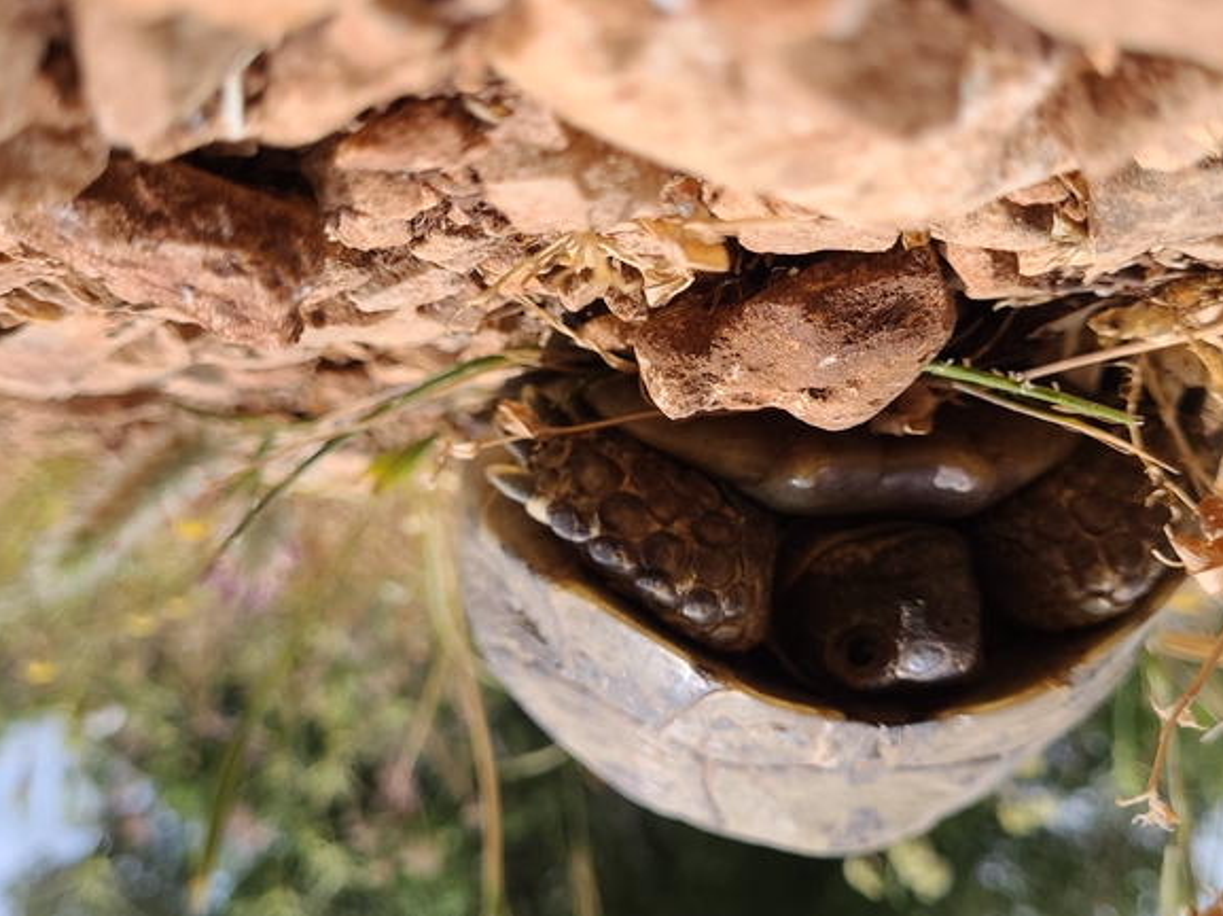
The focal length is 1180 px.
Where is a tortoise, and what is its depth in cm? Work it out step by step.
Position in the image: (776, 698)
Endpoints: (471, 628), (1177, 584)
Apparent span = √((1177 − 471)² + (628 − 584)²) = 707 px
Real span ≈ 13.3 cm
Distance = focal length × real span / apparent span = 1180 × 13.3 / 707 = 22.2 cm
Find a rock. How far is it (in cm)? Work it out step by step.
Position in the image: (804, 342)
Endpoints: (643, 376), (952, 308)
Apparent span = √((952 − 643)² + (376 − 308)²) = 316 px
Real span ≈ 4.9 cm
Distance = focal length × real span / apparent span = 1180 × 4.9 / 316 = 18.3 cm
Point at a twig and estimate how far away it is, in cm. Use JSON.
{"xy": [1200, 681], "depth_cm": 17.9}
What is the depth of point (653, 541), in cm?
21.1
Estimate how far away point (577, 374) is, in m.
0.230
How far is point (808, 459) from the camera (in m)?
0.217
